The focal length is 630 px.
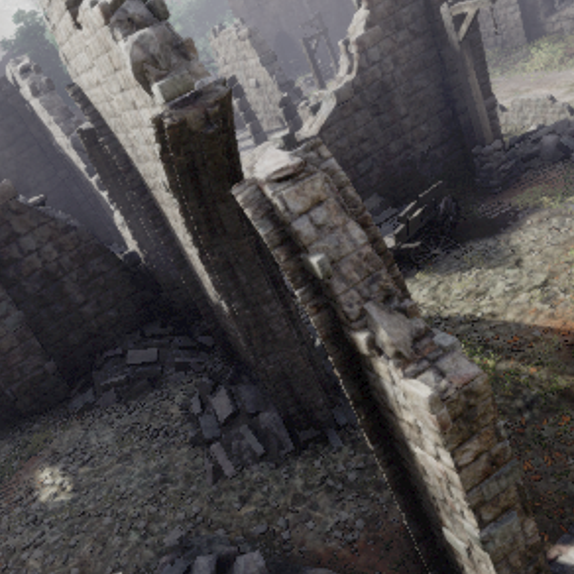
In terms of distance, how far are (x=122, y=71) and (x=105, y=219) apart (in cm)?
1493

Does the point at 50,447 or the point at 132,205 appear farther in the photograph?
the point at 132,205

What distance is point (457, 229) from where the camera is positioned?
52.6 feet

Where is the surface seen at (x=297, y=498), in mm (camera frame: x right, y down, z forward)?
(141, 3222, 9334)

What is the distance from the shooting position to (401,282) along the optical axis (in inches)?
251

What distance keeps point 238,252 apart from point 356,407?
10.6 feet

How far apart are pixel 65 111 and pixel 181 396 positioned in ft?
34.5

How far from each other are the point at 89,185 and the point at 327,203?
15798 millimetres

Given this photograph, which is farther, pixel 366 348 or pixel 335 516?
pixel 335 516

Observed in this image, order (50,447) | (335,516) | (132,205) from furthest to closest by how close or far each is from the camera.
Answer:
(132,205) → (50,447) → (335,516)

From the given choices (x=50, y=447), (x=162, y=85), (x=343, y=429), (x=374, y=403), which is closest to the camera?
(x=374, y=403)

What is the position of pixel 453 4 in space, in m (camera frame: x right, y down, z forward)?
(3.81, -6.53, 15.71)

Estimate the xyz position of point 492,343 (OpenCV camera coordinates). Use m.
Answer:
(3.48, 1.00, 11.05)

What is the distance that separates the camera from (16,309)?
1404 centimetres

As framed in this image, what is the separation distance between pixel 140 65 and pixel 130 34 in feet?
1.42

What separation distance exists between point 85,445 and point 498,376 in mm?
8007

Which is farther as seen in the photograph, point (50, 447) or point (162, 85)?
point (50, 447)

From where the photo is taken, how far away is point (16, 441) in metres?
13.6

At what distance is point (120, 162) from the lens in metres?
10.9

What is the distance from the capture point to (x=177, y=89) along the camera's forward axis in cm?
708

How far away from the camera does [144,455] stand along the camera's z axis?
37.2 ft

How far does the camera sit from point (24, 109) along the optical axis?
22.1 m

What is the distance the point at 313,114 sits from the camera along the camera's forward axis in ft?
56.6
